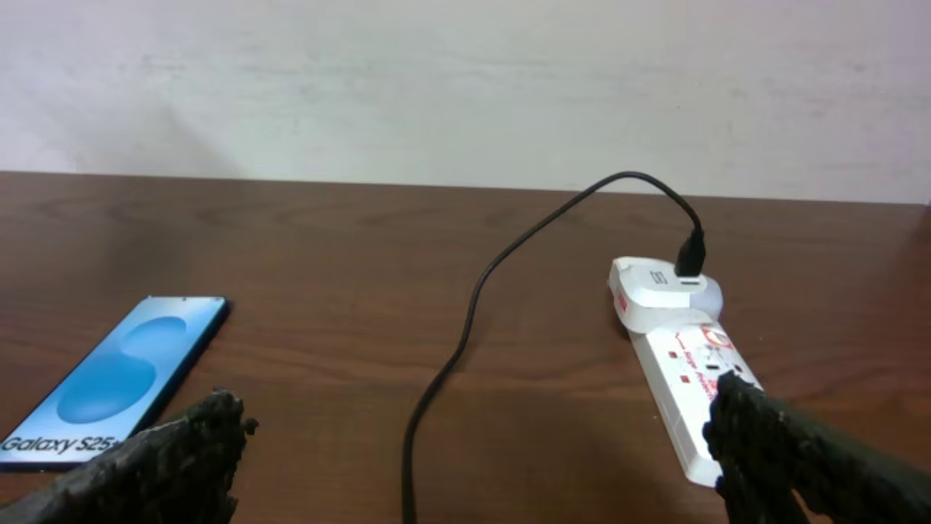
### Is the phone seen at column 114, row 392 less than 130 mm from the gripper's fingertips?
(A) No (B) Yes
A

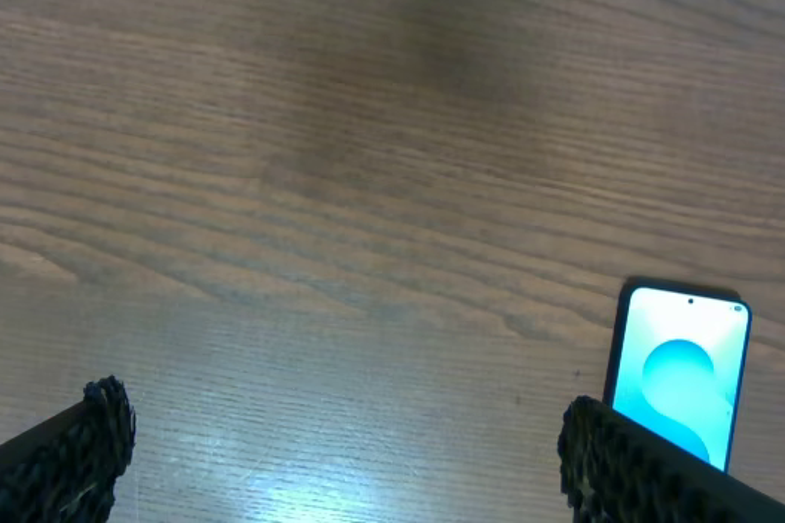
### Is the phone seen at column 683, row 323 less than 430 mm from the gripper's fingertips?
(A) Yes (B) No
A

